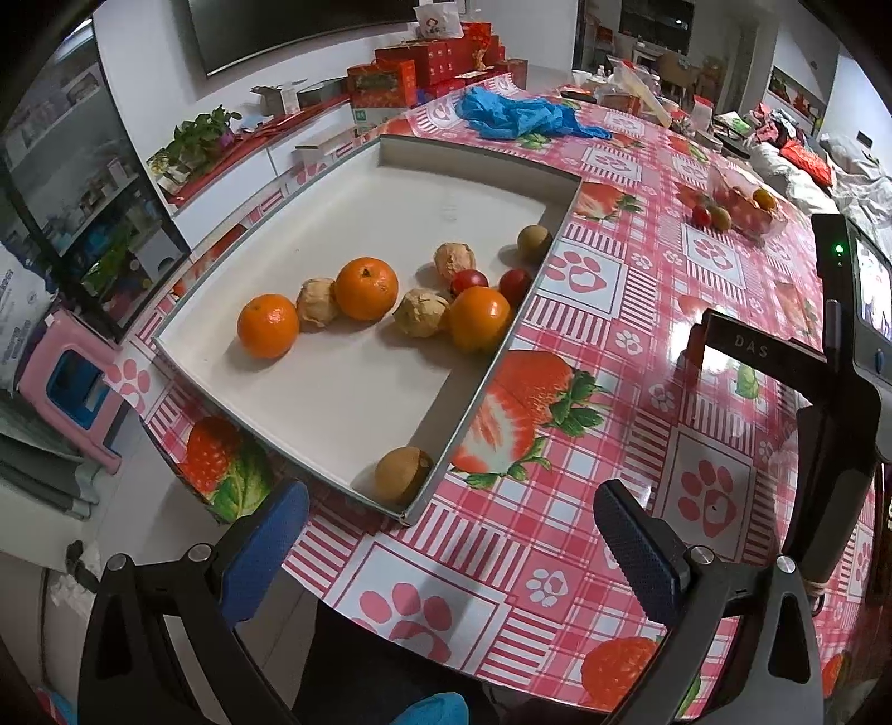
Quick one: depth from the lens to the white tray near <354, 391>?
183 millimetres.
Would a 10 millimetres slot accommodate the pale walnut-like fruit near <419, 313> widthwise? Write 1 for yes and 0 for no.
0
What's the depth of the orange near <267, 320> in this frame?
172 millimetres.
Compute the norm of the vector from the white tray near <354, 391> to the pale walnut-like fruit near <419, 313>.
55 millimetres.
